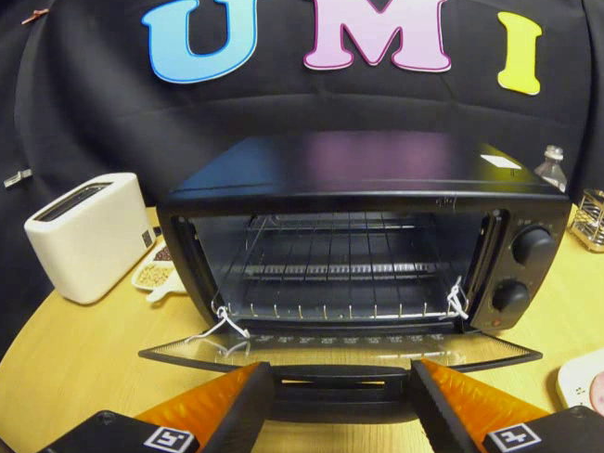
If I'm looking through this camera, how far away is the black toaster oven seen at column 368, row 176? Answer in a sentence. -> It's about 21.4 centimetres away.
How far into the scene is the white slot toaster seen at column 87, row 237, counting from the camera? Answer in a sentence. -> It's roughly 34.8 centimetres from the lens.
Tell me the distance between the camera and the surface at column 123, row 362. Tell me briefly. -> 27.6 centimetres from the camera.
